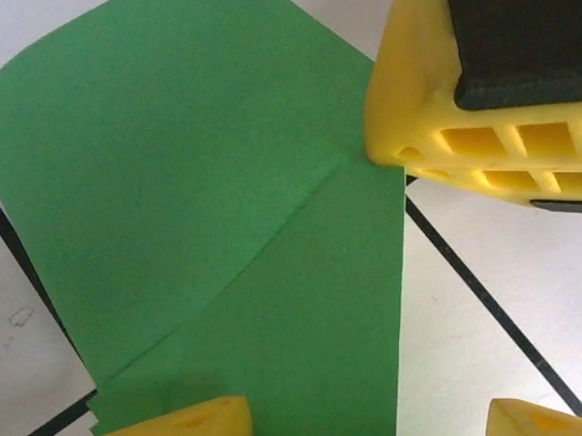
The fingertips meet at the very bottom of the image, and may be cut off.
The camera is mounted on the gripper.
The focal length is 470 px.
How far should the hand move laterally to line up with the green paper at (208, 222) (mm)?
45 millimetres left

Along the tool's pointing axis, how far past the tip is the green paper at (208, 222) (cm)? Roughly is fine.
5 centimetres

